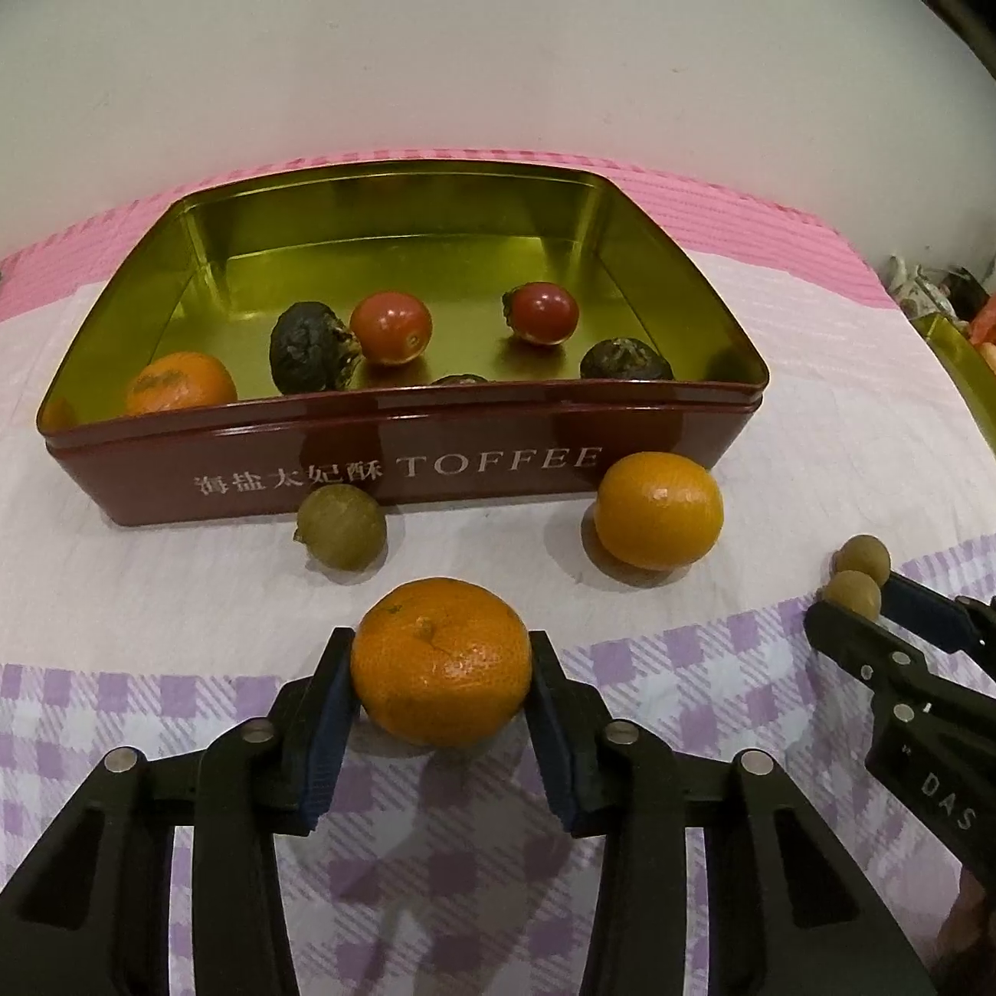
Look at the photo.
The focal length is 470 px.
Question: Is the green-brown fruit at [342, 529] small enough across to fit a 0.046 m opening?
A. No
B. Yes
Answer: B

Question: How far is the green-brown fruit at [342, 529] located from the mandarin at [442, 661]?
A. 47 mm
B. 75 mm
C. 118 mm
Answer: A

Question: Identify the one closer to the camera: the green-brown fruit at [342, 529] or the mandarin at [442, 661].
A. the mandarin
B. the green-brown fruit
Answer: A

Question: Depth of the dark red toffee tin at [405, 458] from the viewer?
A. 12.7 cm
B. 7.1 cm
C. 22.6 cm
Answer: A

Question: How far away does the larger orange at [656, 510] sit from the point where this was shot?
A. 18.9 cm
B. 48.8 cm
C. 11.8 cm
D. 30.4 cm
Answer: C

